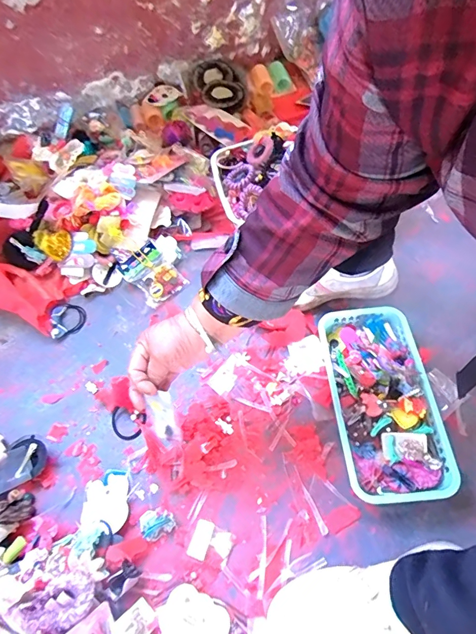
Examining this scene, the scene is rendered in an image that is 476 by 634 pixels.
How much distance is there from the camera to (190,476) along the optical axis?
54.2cm

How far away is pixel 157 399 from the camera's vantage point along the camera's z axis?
457mm

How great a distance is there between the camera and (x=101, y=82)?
0.931 metres

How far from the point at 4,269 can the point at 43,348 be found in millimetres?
165

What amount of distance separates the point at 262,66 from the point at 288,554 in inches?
41.13

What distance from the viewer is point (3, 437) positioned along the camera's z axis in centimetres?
58.8

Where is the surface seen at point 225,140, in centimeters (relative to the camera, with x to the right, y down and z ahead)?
(-2.7, -38.5, 87.9)

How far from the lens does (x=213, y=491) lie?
537 millimetres

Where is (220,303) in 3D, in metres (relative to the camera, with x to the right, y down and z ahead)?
(-0.019, -0.015, 0.421)

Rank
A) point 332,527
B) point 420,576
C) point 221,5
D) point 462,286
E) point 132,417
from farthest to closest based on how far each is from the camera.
point 221,5
point 462,286
point 132,417
point 332,527
point 420,576

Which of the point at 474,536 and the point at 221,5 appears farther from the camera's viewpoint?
the point at 221,5

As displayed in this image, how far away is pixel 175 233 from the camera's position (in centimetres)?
76.1

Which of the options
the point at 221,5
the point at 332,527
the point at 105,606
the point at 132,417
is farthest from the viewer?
the point at 221,5

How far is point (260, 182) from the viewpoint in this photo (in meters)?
0.681

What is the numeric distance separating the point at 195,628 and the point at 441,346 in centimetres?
50.8

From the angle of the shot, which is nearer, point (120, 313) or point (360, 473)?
point (360, 473)

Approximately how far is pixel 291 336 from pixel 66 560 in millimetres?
418

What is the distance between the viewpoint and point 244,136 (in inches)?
34.48

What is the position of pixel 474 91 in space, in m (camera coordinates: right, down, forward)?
(0.101, -0.097, 0.172)

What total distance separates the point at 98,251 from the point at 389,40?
630 millimetres

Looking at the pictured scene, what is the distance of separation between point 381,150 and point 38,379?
0.602 meters

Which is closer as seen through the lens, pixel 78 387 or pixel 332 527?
pixel 332 527

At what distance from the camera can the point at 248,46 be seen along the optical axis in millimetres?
996
